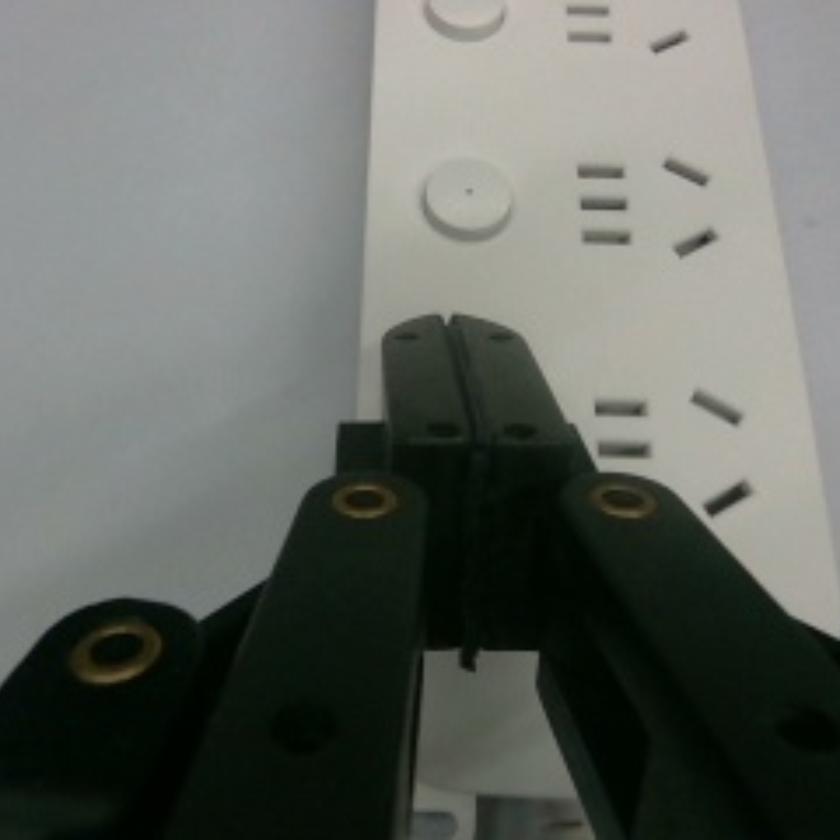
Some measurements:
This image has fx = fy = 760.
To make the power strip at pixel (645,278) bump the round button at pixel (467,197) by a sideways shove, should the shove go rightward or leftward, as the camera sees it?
leftward
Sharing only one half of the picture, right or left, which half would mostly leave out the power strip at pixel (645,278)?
left
